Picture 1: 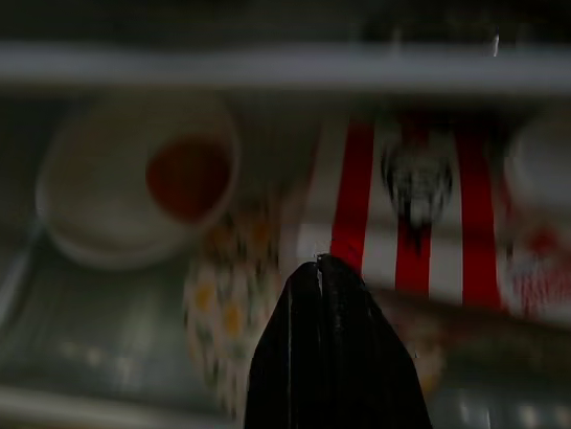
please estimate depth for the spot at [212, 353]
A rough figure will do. Roughly 24 cm
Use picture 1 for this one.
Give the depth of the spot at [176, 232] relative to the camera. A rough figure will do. Roughly 26 cm
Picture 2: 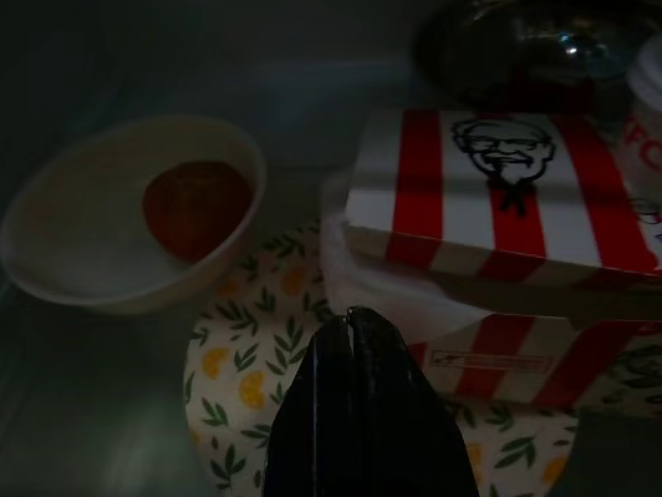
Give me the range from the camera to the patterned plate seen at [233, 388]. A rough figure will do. Roughly 20 cm
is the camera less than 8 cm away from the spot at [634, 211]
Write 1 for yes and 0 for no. 0
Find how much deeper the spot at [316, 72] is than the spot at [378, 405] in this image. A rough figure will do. Roughly 29 cm
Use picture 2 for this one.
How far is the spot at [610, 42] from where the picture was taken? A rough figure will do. Roughly 28 cm
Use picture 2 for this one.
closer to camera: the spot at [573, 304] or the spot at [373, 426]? The spot at [373, 426]
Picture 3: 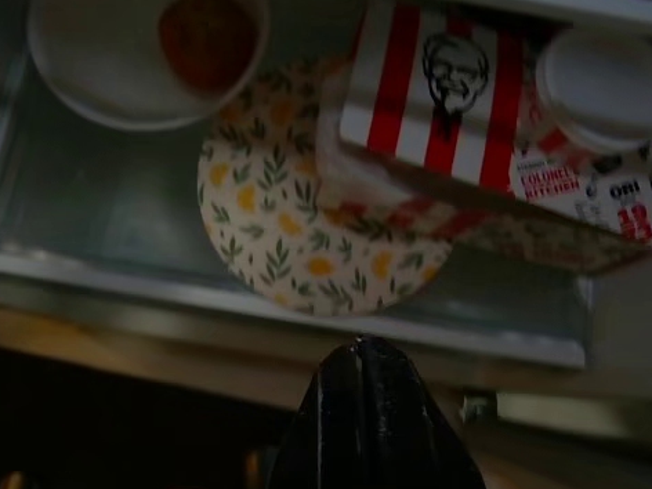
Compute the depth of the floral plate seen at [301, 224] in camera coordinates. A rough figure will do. Roughly 32 cm
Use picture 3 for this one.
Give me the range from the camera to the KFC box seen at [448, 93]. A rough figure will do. Roughly 26 cm
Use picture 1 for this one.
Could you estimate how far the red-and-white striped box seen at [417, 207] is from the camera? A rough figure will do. Roughly 17 cm
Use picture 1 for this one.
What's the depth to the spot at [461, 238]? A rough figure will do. Roughly 17 cm
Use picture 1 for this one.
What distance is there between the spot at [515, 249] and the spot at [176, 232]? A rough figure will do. Roughly 18 cm
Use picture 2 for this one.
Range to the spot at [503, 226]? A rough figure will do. Roughly 13 cm
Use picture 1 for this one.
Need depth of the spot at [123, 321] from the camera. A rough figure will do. Roughly 27 cm
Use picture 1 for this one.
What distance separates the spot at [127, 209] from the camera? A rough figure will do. Roughly 27 cm
